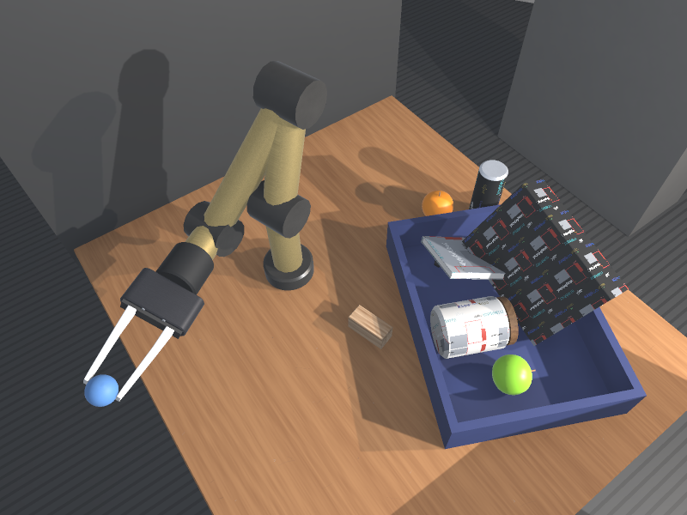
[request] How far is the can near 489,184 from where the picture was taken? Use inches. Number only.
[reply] 39.8
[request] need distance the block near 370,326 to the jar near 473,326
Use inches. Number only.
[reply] 6.8
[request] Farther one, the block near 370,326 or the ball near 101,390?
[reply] block
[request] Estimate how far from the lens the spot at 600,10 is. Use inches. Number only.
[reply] 66.6
